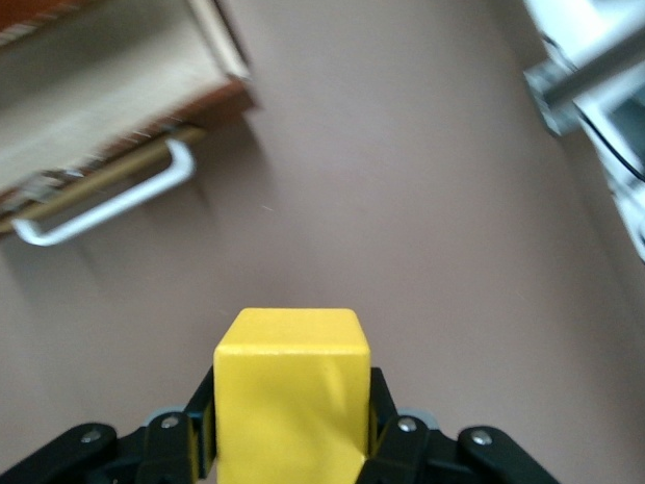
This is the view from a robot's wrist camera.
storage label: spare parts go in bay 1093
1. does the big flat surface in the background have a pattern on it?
no, it's a plain, smooth brownish grey.
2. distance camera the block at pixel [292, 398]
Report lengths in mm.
126 millimetres.
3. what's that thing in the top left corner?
an open wooden drawer
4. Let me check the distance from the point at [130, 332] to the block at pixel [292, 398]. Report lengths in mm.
465 millimetres.
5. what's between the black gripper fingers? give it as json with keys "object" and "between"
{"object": "yellow block", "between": "black gripper fingers"}
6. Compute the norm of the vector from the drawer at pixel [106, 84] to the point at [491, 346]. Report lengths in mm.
530 millimetres.
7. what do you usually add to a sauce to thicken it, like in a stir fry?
cornstarch mixed with water
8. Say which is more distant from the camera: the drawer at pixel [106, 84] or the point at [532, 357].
The point at [532, 357].
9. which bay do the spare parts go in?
the spare parts go in bay 1093.
